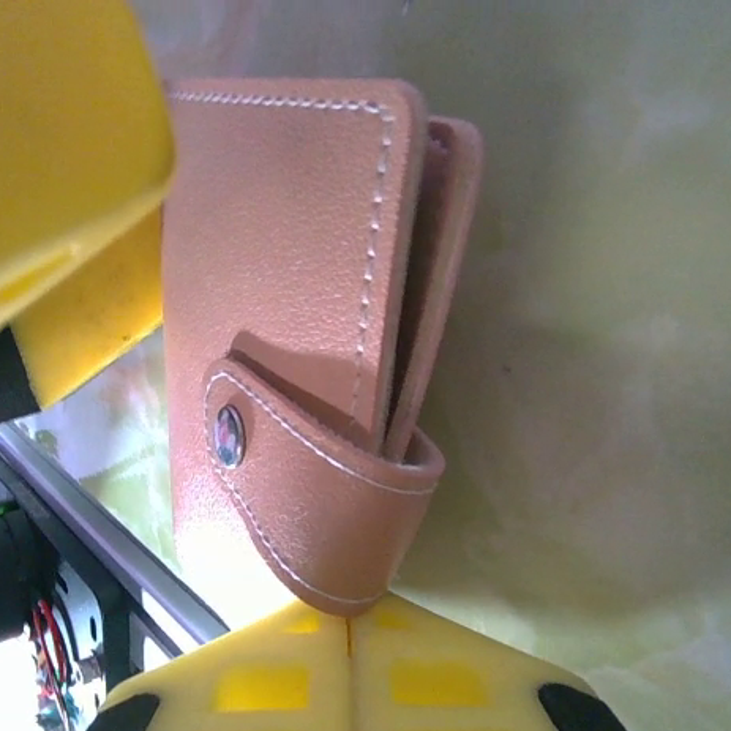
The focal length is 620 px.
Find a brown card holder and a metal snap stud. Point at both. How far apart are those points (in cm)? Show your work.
Brown card holder: at (322, 198), depth ≈ 7.5 cm
Metal snap stud: at (228, 433), depth ≈ 9.2 cm
Offset in the image plane ≈ 3.4 cm
Depth offset = 9.2 - 7.5 = 1.7 cm
Straight-line distance = √(offset in the image plane² + depth offset²) = √(3.4² + 1.7²) = 3.8 cm
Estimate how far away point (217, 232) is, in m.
0.10
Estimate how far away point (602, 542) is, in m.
0.09
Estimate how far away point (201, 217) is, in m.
0.10
